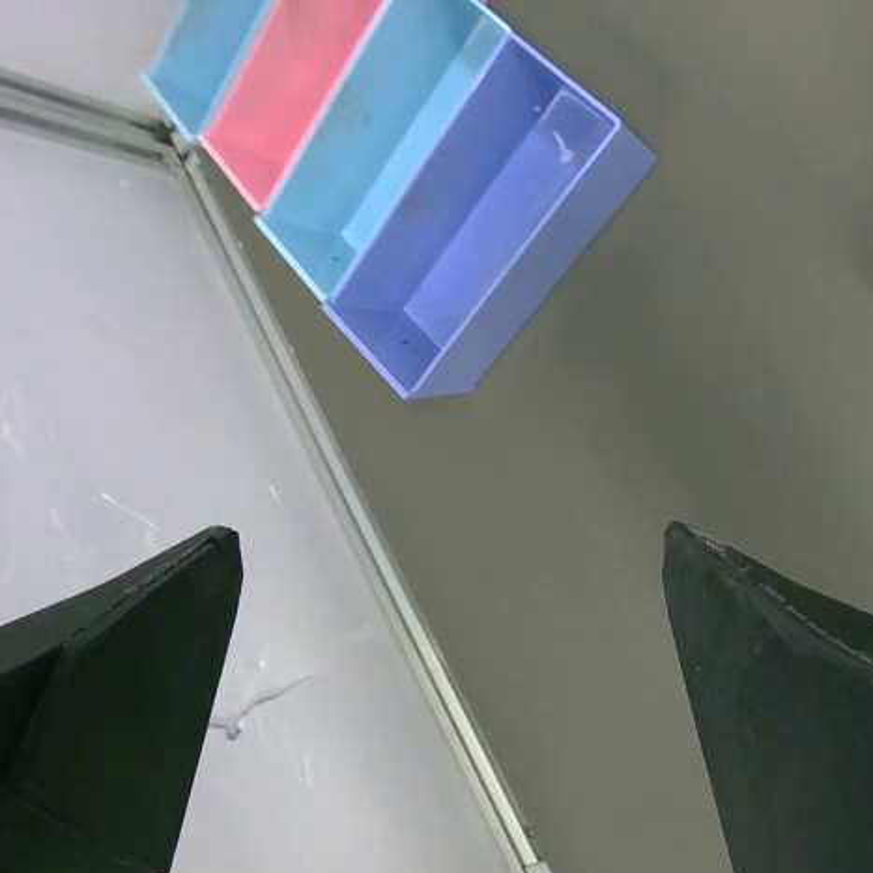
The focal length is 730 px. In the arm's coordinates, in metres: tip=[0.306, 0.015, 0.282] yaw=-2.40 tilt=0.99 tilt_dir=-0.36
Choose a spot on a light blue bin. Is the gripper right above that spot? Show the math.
Light blue bin: pixel (427, 55)
Where the gripper would land: (749, 474)
Gap right in the picture ≈ -0.164 m
Gap up in the picture ≈ 0.236 m
Picture right, in the arm's axes = (cos(yaw), sin(yaw)) = (cos(-2.40), sin(-2.40)) = (-0.737, -0.675)
Picture up, in the arm's axes = (-sin(yaw), cos(yaw)) = (0.675, -0.737)
Move = gap right * picture right + gap up * picture up = -0.164 * (-0.737, -0.675) + 0.236 * (0.675, -0.737) = (0.280, -0.063) m
Target = tip + move = (0.306, 0.015) + (0.280, -0.063) = (0.586, -0.048) m
Distance to move = sqrt(0.280^2 + (-0.063)^2) = 0.287 m
Lined up (within 0.02 m)? 0.287 >= 0.02, so no
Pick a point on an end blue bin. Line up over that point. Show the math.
End blue bin: pixel (535, 163)
Where the gripper would land: (749, 474)
Gap right in the picture ≈ -0.110 m
Gap up in the picture ≈ 0.171 m
Picture right, in the arm's axes = (cos(yaw), sin(yaw)) = (cos(-2.40), sin(-2.40)) = (-0.737, -0.675)
Picture up, in the arm's axes = (-sin(yaw), cos(yaw)) = (0.675, -0.737)
Move = gap right * picture right + gap up * picture up = -0.110 * (-0.737, -0.675) + 0.171 * (0.675, -0.737) = (0.196, -0.052) m
Target = tip + move = (0.306, 0.015) + (0.196, -0.052) = (0.502, -0.037) m
Distance to move = sqrt(0.196^2 + (-0.052)^2) = 0.203 m
Lined up already (within 0.02 m)? 0.203 >= 0.02, so no
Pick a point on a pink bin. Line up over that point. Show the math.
Pink bin: pixel (298, 60)
Where the gripper would land: (749, 474)
Gap right in the picture ≈ -0.255 m
Gap up in the picture ≈ 0.254 m
Picture right, in the arm's axes = (cos(yaw), sin(yaw)) = (cos(-2.40), sin(-2.40)) = (-0.737, -0.675)
Picture up, in the arm's axes = (-sin(yaw), cos(yaw)) = (0.675, -0.737)
Move = gap right * picture right + gap up * picture up = -0.255 * (-0.737, -0.675) + 0.254 * (0.675, -0.737) = (0.359, -0.015) m
Target = tip + move = (0.306, 0.015) + (0.359, -0.015) = (0.665, 0.000) m
Distance to move = sqrt(0.359^2 + (-0.015)^2) = 0.359 m
Lined up already (within 0.02 m)? 0.359 >= 0.02, so no
